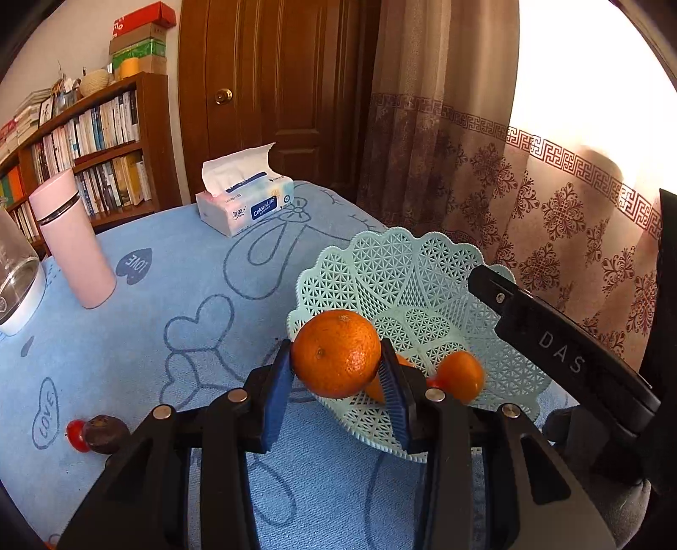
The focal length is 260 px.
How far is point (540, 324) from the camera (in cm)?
8.0
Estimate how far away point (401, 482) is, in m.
0.132
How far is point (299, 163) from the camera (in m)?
1.077
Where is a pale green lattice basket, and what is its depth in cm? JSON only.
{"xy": [405, 283], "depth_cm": 26.3}
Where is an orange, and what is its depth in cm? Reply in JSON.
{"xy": [337, 348], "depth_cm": 10.1}
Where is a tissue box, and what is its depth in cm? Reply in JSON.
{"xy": [250, 201], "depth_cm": 33.3}
